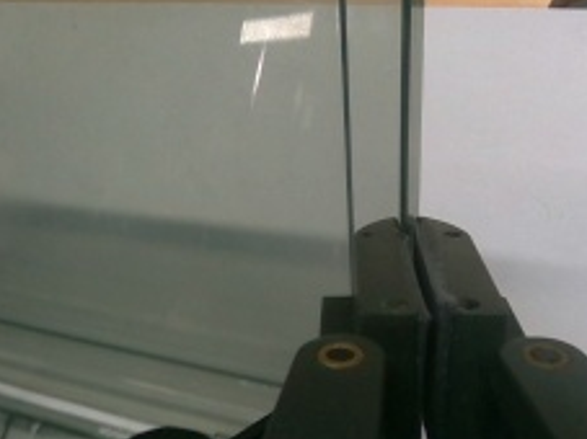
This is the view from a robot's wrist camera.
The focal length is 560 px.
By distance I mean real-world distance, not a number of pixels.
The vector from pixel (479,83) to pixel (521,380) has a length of 16.4 cm.
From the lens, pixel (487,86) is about 20.5 cm away.
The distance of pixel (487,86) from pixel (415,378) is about 15.6 cm.
